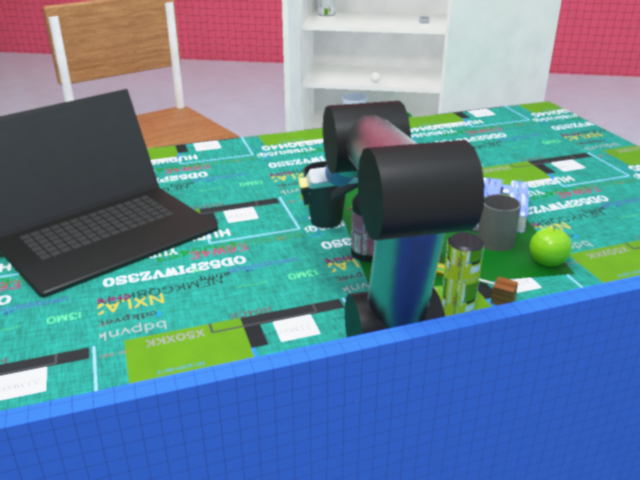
(1) How far away does the laptop at column 84, row 194 sit from the point where this was shot?
Solution: 1.31 meters.
(2) Compared with the spot at pixel column 431, row 21, is the can at column 461, row 273 farther from the camera? (Y/N)
Solution: N.
(3) From where this photo was taken, how far away is the cube at column 504, row 291?
Solution: 1.04 meters.
(4) Report the depth value at the mug at column 499, row 222.
Solution: 1.17 meters.
(5) Quick one: the spot at pixel column 79, row 176 nearer the lens than the spot at pixel column 617, row 451? (Y/N)
Solution: N.
(6) For this image, is the spot at pixel column 269, row 120 less than 8 meters away from the camera? (Y/N)
Solution: Y.
